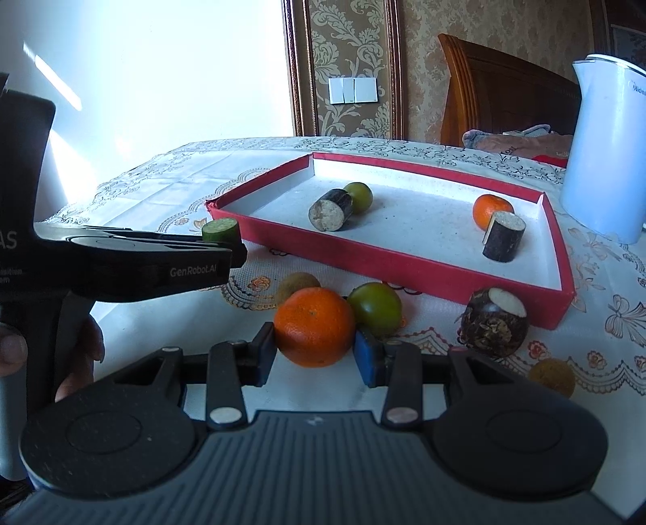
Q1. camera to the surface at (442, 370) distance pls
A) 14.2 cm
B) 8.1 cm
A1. B

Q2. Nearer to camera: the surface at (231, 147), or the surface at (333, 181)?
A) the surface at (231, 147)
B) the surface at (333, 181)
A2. B

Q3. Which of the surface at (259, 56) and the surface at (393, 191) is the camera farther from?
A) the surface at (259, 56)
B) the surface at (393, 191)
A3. A

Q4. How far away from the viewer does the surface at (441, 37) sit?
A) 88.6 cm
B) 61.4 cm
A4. A

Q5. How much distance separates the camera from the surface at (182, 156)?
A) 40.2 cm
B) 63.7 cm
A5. B

